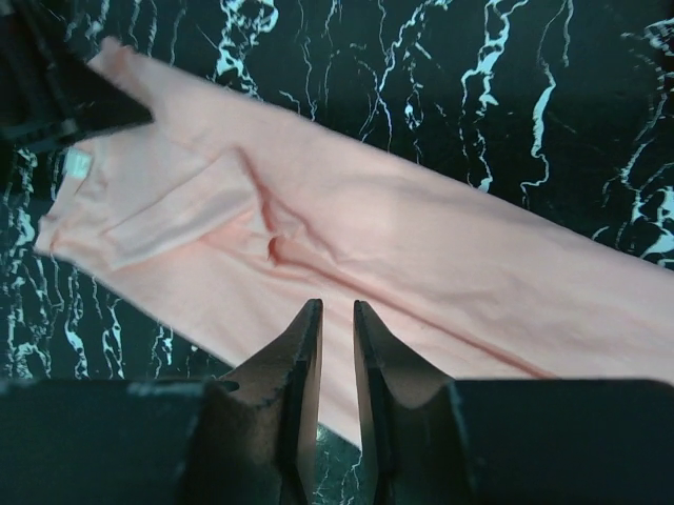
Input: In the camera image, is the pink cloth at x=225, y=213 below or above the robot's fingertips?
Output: above
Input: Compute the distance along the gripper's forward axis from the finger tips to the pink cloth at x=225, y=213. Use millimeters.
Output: 178 mm
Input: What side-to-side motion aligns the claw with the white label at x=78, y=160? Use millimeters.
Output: 265 mm left
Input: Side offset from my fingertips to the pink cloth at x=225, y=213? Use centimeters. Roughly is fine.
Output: 10 cm left
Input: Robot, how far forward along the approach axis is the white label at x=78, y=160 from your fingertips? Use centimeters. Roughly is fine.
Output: 26 cm
